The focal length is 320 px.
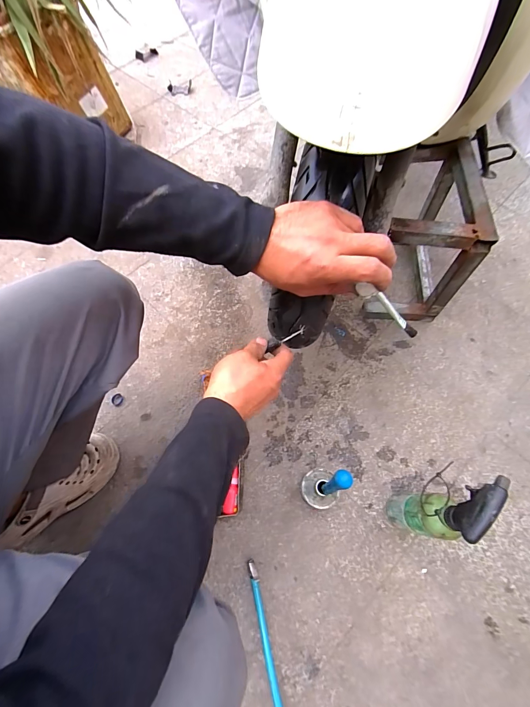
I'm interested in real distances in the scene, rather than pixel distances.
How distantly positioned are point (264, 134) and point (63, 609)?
1277mm

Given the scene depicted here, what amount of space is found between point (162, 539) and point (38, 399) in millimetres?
249

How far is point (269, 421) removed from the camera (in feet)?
2.27

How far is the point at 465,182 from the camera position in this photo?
22.58 inches

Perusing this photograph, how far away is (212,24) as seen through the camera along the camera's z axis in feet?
2.19

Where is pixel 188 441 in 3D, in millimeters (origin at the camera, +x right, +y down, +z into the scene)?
(-74, 85, 307)

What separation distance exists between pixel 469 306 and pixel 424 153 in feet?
1.20

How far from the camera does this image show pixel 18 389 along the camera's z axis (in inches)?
14.69

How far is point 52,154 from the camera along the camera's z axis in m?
0.25

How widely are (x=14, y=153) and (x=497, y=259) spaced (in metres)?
0.98

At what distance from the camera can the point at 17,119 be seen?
0.758 ft

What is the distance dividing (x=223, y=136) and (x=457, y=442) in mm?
1165

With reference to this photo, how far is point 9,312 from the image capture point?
37.6 cm

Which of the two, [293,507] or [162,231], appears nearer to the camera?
[162,231]

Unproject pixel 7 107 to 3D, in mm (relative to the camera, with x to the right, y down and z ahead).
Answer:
(-185, -177, 229)

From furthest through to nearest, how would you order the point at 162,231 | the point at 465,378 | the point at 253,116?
1. the point at 253,116
2. the point at 465,378
3. the point at 162,231

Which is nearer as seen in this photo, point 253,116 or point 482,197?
point 482,197

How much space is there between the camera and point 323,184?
332 mm

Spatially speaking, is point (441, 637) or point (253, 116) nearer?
point (441, 637)

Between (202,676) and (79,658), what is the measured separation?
117 mm

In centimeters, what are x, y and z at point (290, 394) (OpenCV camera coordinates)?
(5.8, 9.2, 71.3)

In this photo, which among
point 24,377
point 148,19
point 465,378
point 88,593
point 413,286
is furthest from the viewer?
point 148,19

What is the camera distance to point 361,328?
76.7 centimetres
